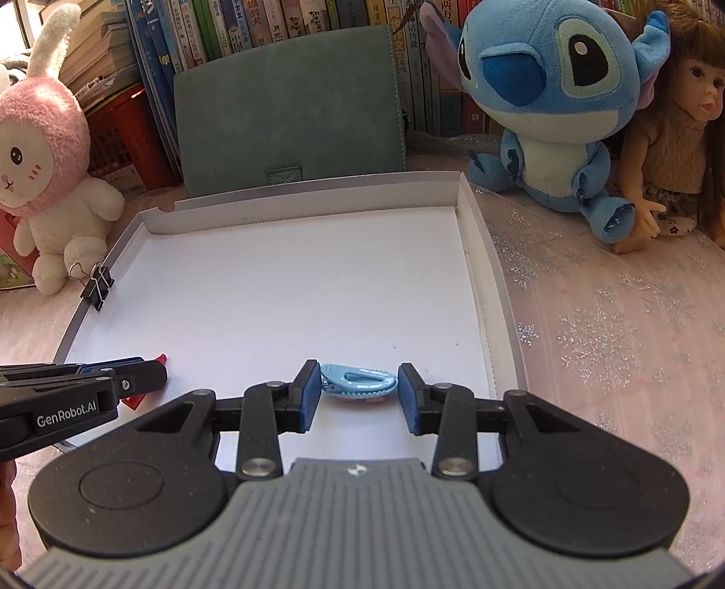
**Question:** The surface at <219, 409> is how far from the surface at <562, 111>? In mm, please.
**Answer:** 236 millimeters.

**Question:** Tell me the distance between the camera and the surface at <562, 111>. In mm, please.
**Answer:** 164 millimeters.

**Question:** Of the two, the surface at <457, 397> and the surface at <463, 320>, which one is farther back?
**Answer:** The surface at <463, 320>.

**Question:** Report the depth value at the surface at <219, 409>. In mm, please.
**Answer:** 84 millimeters.

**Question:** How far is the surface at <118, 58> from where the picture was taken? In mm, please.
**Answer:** 219 millimeters.

